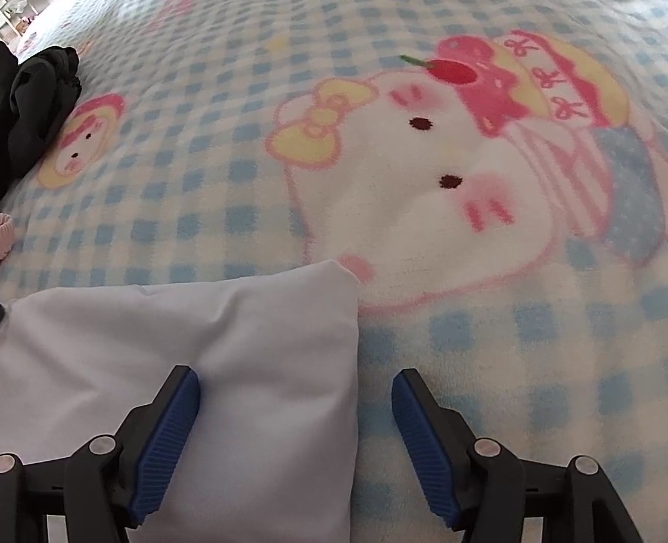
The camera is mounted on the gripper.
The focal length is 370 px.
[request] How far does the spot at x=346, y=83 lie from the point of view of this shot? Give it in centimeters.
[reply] It's about 20.0 cm away.
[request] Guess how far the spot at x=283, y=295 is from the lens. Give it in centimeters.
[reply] 12.1 cm from the camera.
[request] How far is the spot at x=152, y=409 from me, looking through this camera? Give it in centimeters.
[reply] I'd say 8.4 cm.
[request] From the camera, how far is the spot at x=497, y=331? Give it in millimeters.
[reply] Close to 114 mm.
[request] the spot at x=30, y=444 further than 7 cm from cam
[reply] yes
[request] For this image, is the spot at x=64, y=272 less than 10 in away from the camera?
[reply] yes
